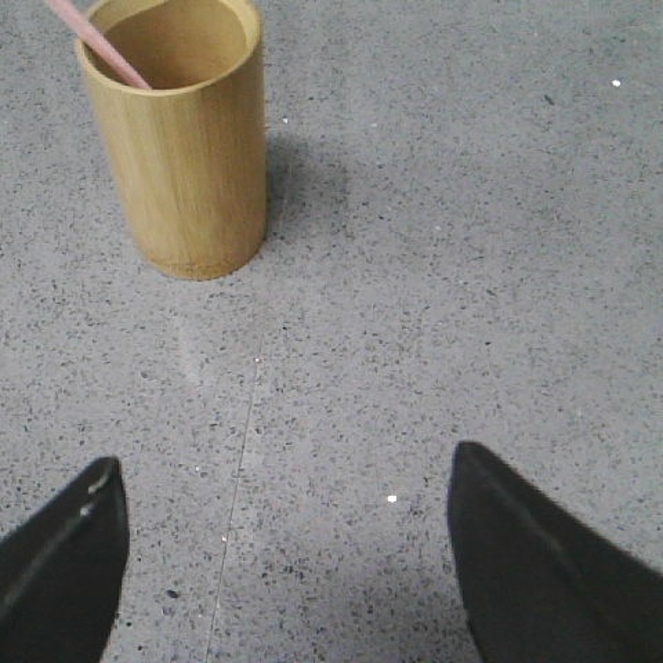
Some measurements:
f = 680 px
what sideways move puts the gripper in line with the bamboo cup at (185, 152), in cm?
Left by 4.7 cm.
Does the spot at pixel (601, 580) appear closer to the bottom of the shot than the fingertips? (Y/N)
Y.
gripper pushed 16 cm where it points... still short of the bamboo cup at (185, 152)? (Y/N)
Y.
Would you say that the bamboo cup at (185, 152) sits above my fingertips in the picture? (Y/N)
Y.
